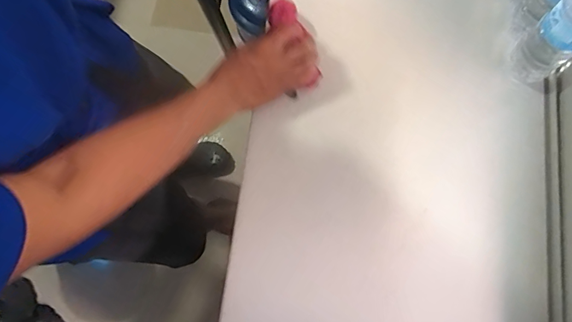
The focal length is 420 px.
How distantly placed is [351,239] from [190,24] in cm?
130.9

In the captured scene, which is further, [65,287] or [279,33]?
[65,287]

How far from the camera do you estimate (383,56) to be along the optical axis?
0.624 metres

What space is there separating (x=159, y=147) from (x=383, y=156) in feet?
0.982

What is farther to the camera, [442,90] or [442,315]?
[442,90]

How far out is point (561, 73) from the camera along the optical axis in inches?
21.36

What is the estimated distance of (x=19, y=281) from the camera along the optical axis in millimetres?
1418

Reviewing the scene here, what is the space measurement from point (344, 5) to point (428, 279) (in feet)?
1.381

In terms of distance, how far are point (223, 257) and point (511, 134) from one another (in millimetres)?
1000

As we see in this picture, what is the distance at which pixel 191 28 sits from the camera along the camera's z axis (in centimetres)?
161.9

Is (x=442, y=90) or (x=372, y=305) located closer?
(x=372, y=305)

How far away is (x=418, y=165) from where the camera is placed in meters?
0.575

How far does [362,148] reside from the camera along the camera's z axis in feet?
1.912

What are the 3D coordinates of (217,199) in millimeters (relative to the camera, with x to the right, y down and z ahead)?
(-225, 126, 1419)

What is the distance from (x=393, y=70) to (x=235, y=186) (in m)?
0.910

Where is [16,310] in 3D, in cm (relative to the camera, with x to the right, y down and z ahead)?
(-84.4, 46.9, 139.8)

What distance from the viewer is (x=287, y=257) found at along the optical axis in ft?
1.888

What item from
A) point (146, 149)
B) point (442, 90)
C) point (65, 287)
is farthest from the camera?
point (65, 287)

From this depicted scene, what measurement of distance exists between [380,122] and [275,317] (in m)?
0.304

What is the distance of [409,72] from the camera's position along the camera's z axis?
2.024 ft

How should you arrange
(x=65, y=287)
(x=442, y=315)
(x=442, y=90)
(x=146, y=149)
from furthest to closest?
(x=65, y=287) → (x=442, y=90) → (x=442, y=315) → (x=146, y=149)

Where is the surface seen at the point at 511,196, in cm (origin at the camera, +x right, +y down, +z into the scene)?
(30.8, 4.9, 54.9)

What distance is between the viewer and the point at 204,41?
5.354 ft
